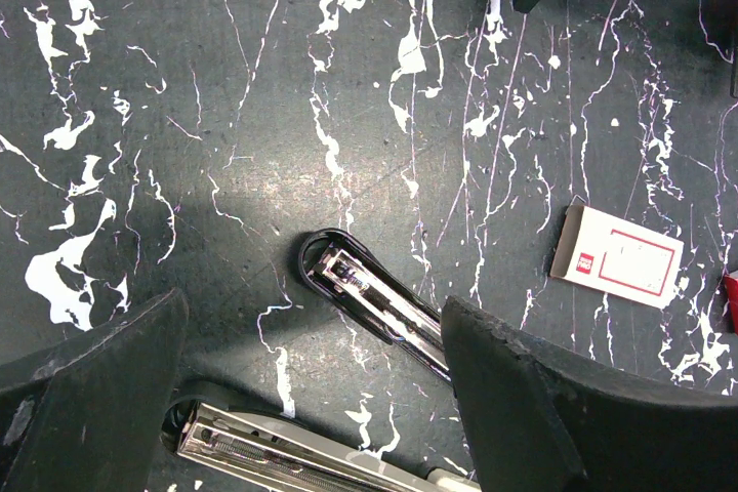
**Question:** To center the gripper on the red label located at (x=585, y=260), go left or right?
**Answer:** right

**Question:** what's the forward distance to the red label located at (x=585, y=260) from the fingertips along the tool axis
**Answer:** approx. 59 millimeters

